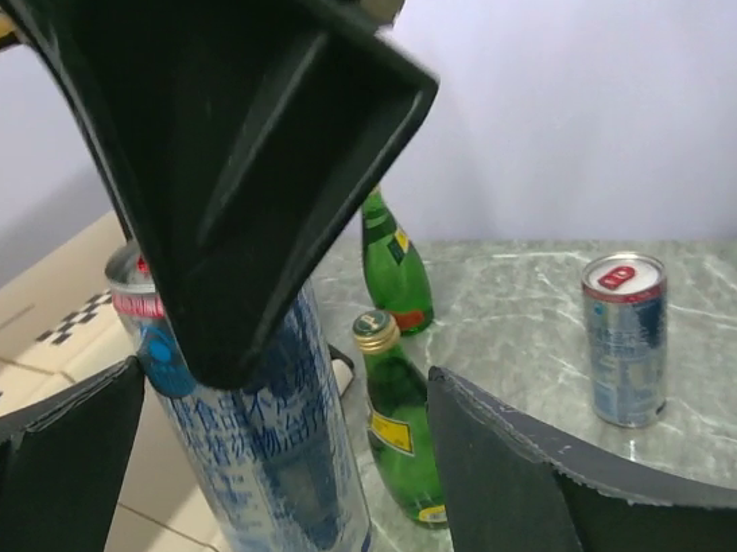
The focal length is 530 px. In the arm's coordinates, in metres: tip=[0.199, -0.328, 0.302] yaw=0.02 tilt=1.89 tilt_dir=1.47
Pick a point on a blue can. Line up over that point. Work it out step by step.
Blue can: pixel (268, 446)
Spot straight below the gripper: (333, 480)
Offset right in the image ≈ -0.007 m
Offset up in the image ≈ -0.014 m, ignoring height (the point only appears above the landing spot because of the viewpoint)
Image right, in the arm's axes = (cos(yaw), sin(yaw)) = (cos(0.02), sin(0.02)) = (1.000, 0.020)
Image up, in the arm's axes = (-sin(yaw), cos(yaw)) = (-0.020, 1.000)
Move = offset right * image right + offset up * image up = -0.007 * (1.000, 0.020) + (-0.014) * (-0.020, 1.000) = (-0.007, -0.014) m
Target = tip + move = (0.199, -0.328) + (-0.007, -0.014) = (0.192, -0.342) m
Length of the move = sqrt((-0.007)^2 + (-0.014)^2) = 0.016 m
Lined up before the move (within 0.02 m)? 0.016 < 0.02, so yes
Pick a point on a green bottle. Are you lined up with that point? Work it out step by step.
Green bottle: pixel (394, 271)
Spot straight below the gripper: (333, 480)
Offset right in the image ≈ 0.038 m
Offset up in the image ≈ 0.387 m
Image right, in the arm's axes = (cos(yaw), sin(yaw)) = (cos(0.02), sin(0.02)) = (1.000, 0.020)
Image up, in the arm's axes = (-sin(yaw), cos(yaw)) = (-0.020, 1.000)
Move = offset right * image right + offset up * image up = 0.038 * (1.000, 0.020) + 0.387 * (-0.020, 1.000) = (0.030, 0.388) m
Target = tip + move = (0.199, -0.328) + (0.030, 0.388) = (0.229, 0.060) m
Length of the move = sqrt(0.030^2 + 0.388^2) = 0.389 m
Lined up (within 0.02 m)? 0.389 >= 0.02, so no
